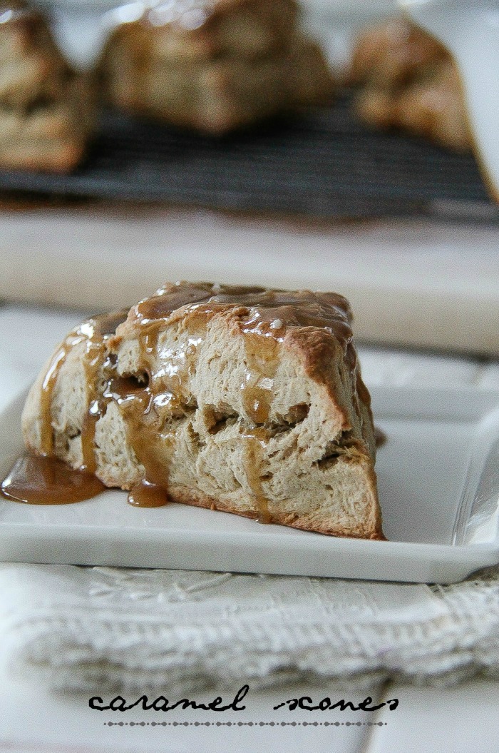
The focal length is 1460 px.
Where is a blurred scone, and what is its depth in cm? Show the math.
Position in the image: (409, 83)
Endpoints: (363, 32), (467, 148)
Apparent span = sqrt((467 - 363)^2 + (148 - 32)^2) = 156 px
True span: about 6.8 cm
Distance from the camera = focal length * true span / apparent span = 1460 * 6.8 / 156 = 63.6 cm
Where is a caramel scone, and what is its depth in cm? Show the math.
Position in the image: (218, 407)
Endpoints: (40, 373), (371, 434)
Apparent span = sqrt((371 - 40)^2 + (434 - 373)^2) = 337 px
True span: about 8.3 cm
Distance from the camera = focal length * true span / apparent span = 1460 * 8.3 / 337 = 36.0 cm
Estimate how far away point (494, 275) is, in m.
0.500
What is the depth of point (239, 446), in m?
0.357
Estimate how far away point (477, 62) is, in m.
0.480
